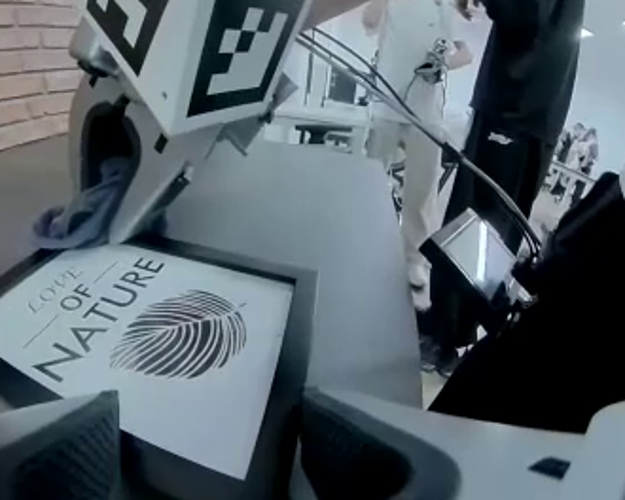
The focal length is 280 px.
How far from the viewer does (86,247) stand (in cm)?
17.1

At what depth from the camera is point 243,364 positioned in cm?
13.5

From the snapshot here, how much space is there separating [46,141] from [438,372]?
62.29 inches

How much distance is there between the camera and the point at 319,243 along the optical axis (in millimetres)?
267

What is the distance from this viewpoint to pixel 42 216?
13.7cm

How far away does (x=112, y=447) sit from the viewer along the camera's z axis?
0.064 meters

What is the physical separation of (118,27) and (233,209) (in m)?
0.222

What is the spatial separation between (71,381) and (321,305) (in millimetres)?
154

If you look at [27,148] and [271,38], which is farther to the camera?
[27,148]

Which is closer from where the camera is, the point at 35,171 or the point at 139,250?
the point at 139,250

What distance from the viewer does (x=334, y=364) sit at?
0.156m

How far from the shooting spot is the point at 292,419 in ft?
0.387

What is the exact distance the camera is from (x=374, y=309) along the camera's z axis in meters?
0.204

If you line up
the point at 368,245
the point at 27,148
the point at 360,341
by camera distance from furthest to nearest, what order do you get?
the point at 27,148, the point at 368,245, the point at 360,341

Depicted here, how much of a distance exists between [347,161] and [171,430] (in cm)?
55.3

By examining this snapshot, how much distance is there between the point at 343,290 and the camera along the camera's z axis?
21.5 cm

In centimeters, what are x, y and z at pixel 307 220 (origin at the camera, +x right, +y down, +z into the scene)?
(-0.4, -3.0, 30.3)

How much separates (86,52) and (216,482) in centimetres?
19.2

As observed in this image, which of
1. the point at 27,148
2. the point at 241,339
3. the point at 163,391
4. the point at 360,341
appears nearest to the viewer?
the point at 163,391

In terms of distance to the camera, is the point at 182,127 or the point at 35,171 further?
the point at 35,171

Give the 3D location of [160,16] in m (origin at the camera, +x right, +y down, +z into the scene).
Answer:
(-0.043, -0.080, 0.071)

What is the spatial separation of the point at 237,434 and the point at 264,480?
21 mm

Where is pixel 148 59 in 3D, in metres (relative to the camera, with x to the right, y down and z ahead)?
(-0.053, -0.071, 0.080)
